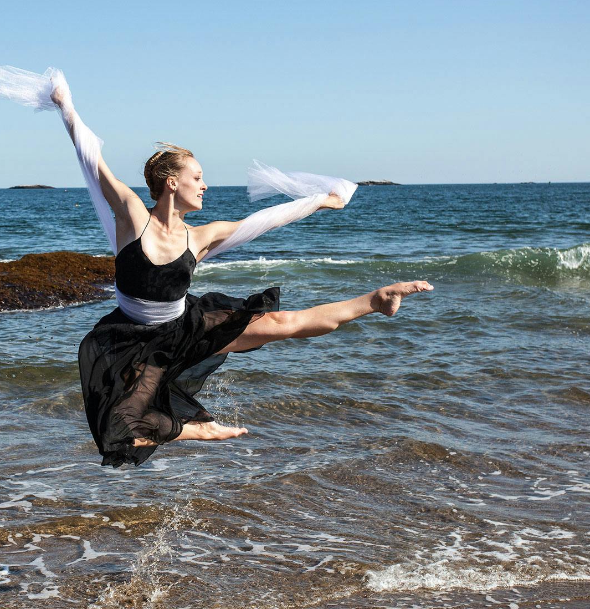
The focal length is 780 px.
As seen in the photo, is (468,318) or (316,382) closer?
(316,382)

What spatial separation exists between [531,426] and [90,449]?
4.37 meters

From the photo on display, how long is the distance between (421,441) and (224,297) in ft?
10.6

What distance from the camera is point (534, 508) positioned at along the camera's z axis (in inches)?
233

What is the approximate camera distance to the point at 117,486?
6.32 m

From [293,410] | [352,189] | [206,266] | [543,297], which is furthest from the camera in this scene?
[206,266]

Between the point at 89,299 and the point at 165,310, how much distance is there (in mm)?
12428

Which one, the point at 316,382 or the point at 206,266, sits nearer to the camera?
the point at 316,382

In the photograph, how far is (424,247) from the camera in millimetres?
30151

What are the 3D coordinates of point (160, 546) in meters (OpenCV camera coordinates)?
(-0.89, 1.60, 5.24)

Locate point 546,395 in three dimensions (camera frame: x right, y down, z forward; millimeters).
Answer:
(2951, 1069, 9207)

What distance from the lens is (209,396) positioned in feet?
30.8

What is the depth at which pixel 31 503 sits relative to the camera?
5850 mm

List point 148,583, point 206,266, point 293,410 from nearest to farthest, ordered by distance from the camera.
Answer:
point 148,583
point 293,410
point 206,266

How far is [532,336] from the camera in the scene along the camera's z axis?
41.8 feet

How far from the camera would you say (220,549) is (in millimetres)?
5219

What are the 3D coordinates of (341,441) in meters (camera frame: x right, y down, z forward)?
(0.45, 1.31, 7.54)

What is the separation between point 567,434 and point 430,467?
1.76m

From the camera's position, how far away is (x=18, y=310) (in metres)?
15.0

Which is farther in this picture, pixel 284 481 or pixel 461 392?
pixel 461 392

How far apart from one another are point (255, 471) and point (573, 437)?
10.5ft

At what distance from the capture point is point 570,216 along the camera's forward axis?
5057 centimetres

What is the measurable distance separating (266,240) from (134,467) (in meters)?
27.3
